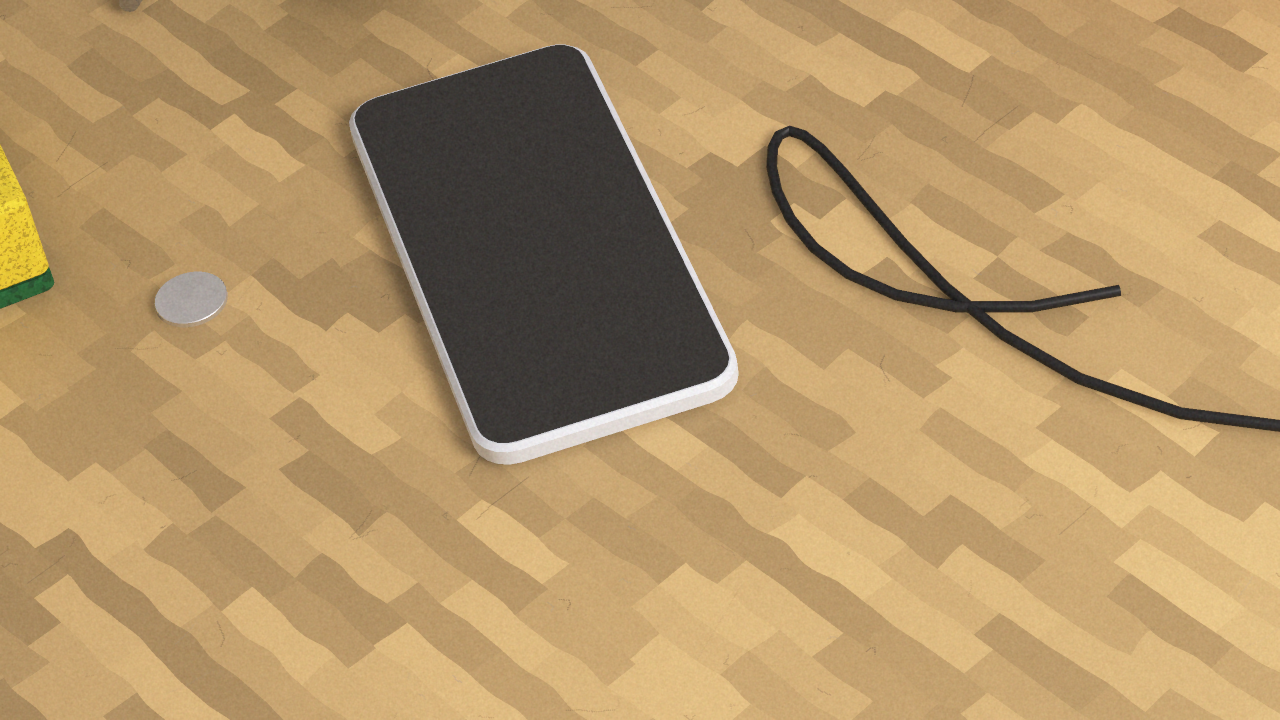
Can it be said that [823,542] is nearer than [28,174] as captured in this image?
Yes

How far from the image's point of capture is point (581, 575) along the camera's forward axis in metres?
0.865

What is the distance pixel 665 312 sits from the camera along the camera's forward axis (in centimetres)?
91.8

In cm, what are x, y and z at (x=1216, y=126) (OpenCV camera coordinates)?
(16.9, -6.9, 95.8)

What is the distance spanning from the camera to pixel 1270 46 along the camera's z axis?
979 millimetres

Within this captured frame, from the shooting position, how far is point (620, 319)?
91.8 cm

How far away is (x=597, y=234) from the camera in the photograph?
944mm

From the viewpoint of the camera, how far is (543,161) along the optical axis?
38.11 inches

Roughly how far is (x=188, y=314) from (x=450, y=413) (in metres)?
0.091

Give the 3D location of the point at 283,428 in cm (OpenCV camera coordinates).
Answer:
(-10.0, 1.9, 91.5)

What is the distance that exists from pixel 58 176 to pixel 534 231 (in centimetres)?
15.8

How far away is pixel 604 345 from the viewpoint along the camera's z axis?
0.912m

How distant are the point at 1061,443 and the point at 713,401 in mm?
97

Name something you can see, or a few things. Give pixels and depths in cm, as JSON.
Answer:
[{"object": "phone", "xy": [540, 255], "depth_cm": 94.0}]

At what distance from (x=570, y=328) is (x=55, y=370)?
5.97 inches

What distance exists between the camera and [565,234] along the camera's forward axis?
94.5 cm

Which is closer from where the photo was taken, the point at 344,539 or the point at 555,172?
the point at 344,539
